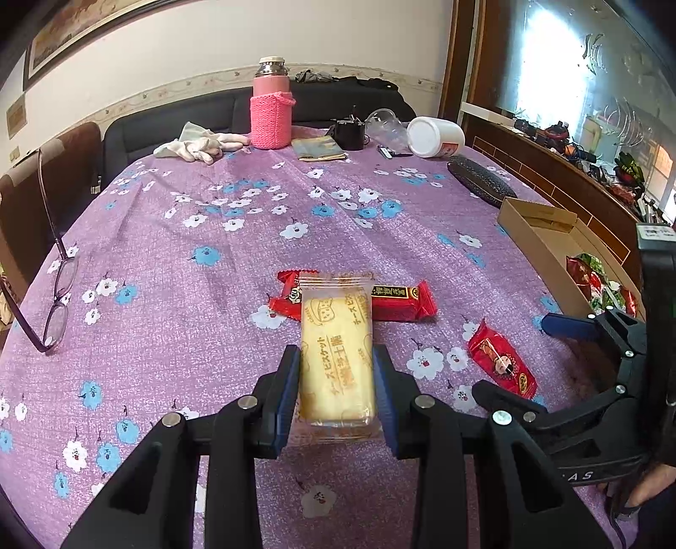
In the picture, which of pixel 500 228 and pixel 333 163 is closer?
pixel 500 228

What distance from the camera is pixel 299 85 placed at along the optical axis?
3.622ft

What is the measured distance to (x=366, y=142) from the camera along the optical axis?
48.5 cm

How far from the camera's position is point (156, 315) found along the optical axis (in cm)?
16.2

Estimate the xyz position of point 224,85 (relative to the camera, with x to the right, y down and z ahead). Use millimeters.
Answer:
(-646, -1148, 1067)

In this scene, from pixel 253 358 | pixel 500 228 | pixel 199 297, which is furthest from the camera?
pixel 500 228

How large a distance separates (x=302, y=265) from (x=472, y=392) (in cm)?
15.8

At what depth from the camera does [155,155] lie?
0.406m

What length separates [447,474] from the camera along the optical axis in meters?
0.046

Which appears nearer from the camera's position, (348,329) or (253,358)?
(348,329)

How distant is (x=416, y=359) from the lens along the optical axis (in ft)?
0.518

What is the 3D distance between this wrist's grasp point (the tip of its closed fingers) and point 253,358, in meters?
0.055

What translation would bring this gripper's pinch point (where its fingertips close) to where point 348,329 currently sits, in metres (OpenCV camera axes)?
(0.006, -0.012, -0.003)

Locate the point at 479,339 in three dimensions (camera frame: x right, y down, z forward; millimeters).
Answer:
(100, 39, 159)

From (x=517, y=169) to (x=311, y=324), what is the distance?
1.213 m

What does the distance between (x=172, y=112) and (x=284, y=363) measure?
151.9 cm

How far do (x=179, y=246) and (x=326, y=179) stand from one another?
195mm

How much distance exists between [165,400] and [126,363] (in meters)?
0.048

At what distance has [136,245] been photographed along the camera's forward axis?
0.212 meters

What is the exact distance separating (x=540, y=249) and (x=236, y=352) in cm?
30.9

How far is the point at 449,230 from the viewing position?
0.262 meters

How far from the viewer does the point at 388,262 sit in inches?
8.53

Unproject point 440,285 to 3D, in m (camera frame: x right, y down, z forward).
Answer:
(0.087, 0.001, 0.203)

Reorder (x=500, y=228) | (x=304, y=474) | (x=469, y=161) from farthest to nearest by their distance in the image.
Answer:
(x=469, y=161), (x=500, y=228), (x=304, y=474)

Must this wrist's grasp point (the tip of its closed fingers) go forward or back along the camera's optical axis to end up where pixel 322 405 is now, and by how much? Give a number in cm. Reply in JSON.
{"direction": "back", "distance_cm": 2.6}

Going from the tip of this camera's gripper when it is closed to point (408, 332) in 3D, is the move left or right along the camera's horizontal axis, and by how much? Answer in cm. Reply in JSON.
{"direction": "right", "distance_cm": 5.0}

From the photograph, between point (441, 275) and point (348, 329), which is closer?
point (348, 329)
